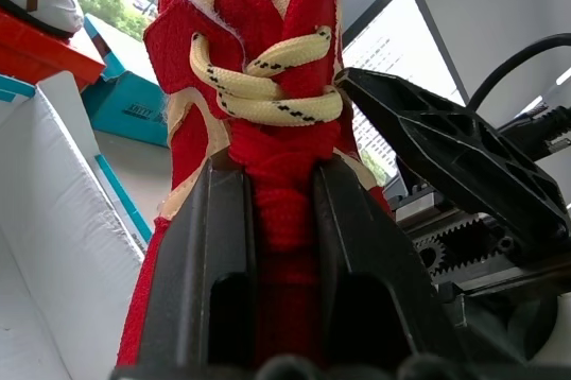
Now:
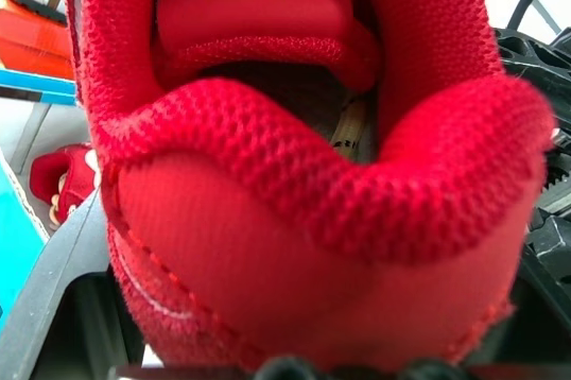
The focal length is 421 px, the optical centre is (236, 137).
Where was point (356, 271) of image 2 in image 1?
out of view
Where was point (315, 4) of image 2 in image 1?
moved
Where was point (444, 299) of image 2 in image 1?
out of view
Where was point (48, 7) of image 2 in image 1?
out of view
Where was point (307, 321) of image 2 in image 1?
out of view
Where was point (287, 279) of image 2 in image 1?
out of view
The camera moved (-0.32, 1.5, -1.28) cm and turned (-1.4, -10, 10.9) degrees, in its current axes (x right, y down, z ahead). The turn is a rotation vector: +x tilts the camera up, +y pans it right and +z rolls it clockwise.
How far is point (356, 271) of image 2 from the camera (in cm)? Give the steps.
Same point in image 1: out of view, so can't triangulate
Depth ≈ 4.9 cm
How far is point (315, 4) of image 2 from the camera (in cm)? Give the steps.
Same point in image 1: it moved, so can't triangulate
Depth ≈ 6.3 cm
